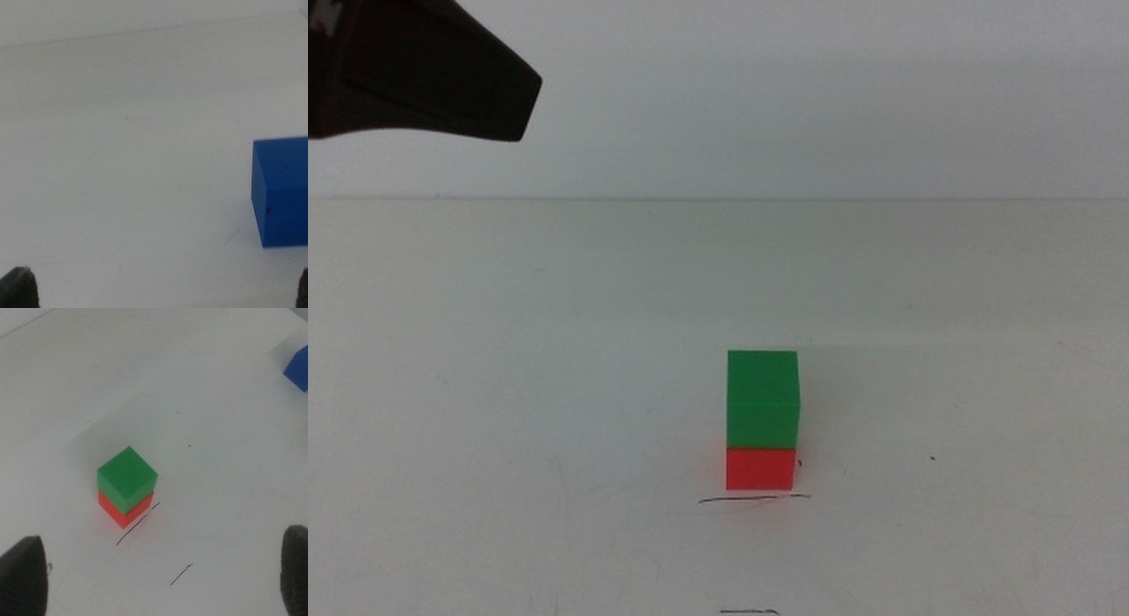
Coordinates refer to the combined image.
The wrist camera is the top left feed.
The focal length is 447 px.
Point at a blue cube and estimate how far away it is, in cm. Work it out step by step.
Pixel: (303, 190)
Endpoints: (302, 137), (307, 245)
Span in the image = √((307 - 302)² + (245 - 137)²) = 108 px
Real span ≈ 6.8 cm
Distance = focal length × real span / span in the image = 447 × 6.8 / 108 = 28.1 cm
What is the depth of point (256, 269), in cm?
27.7
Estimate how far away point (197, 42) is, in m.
0.544
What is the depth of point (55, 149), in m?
0.403
